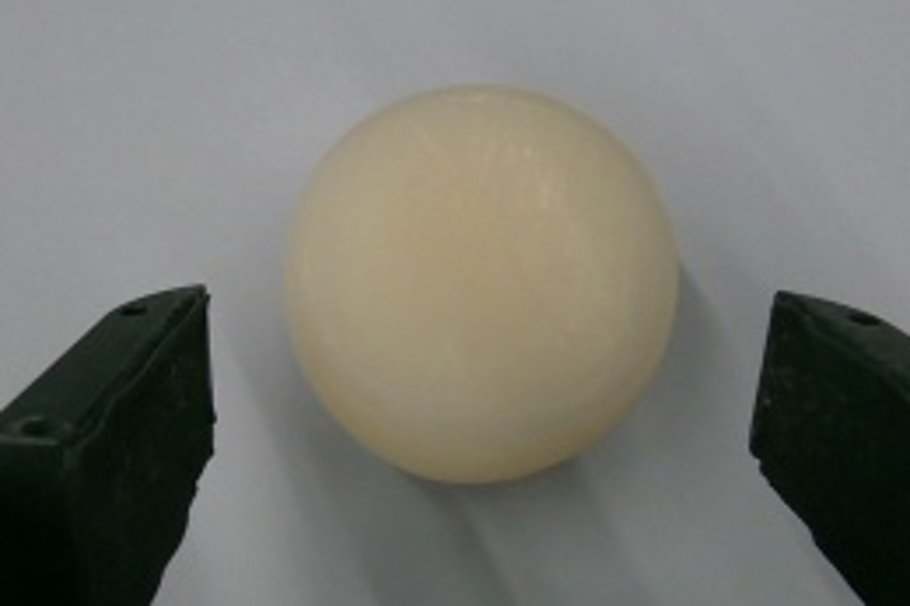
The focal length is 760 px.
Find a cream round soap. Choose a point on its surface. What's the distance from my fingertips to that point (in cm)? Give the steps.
Where the fingertips would meet: pixel (468, 317), depth ≈ 11.2 cm
Cream round soap: pixel (484, 246), depth ≈ 11.7 cm
Ahead = object depth - fingertip depth = 11.7 - 11.2 = 0.5 cm
Right of the fingertips ≈ 0.3 cm
Down from the fingertips ≈ -1.0 cm
Total distance = √(ahead² + right² + down²) = √(0.5² + 0.3² + (-1.0)²) = 1.2 cm
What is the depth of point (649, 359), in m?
0.12
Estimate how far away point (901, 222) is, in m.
0.15
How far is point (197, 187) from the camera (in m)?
0.16
